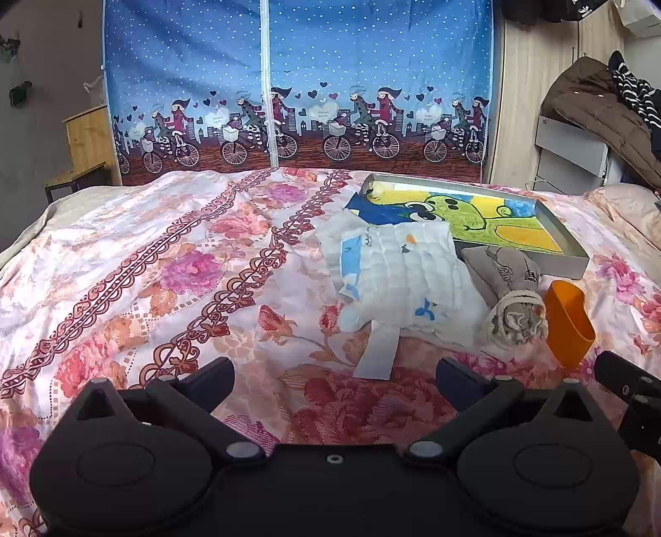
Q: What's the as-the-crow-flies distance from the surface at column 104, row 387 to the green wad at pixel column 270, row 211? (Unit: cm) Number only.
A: Green wad not found.
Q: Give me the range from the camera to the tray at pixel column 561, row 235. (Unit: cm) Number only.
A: 41.4
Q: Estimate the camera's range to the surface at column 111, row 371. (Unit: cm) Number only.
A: 22.4
